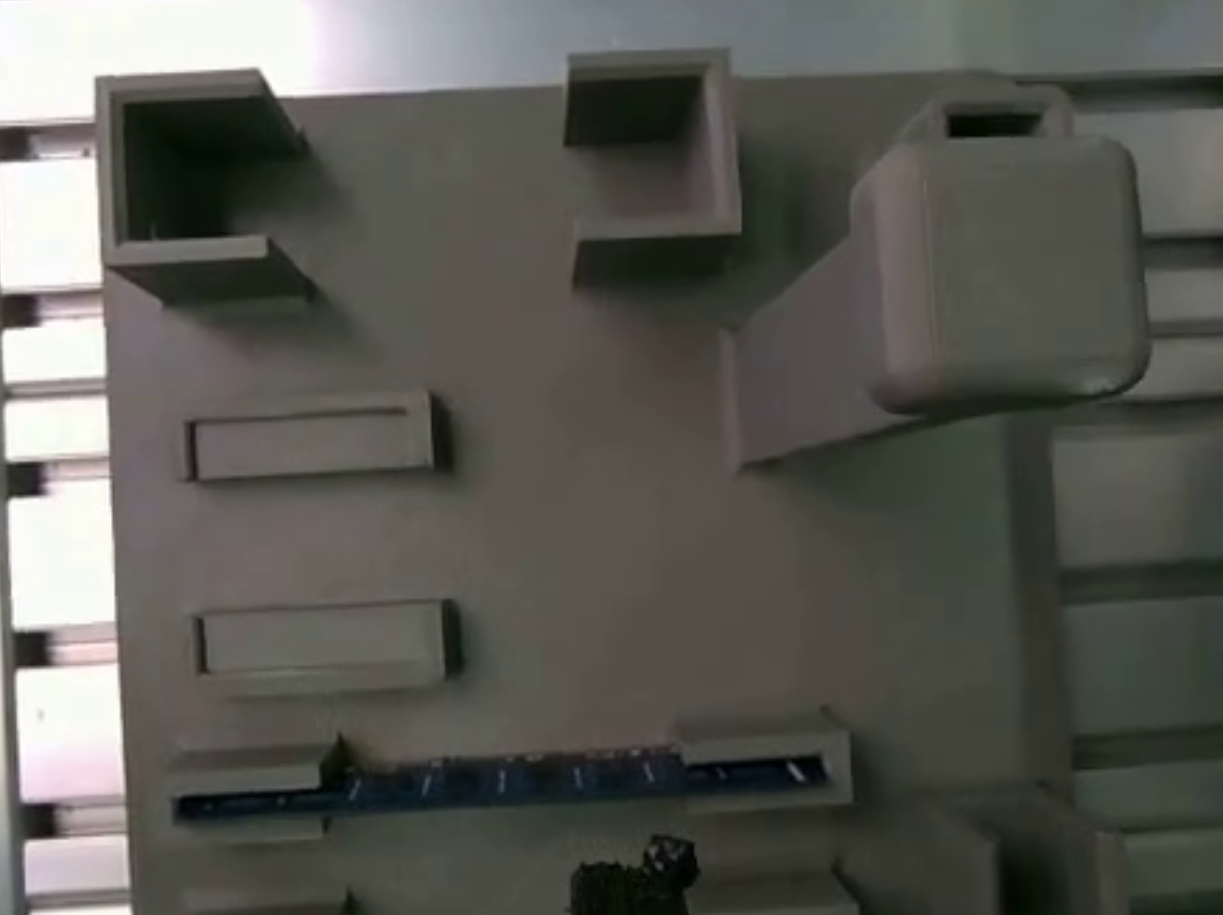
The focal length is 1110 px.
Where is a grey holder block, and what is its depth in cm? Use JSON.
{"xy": [180, 138], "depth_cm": 23.8}
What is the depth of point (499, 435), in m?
0.254
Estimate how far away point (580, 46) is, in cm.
26.3
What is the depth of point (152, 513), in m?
0.252
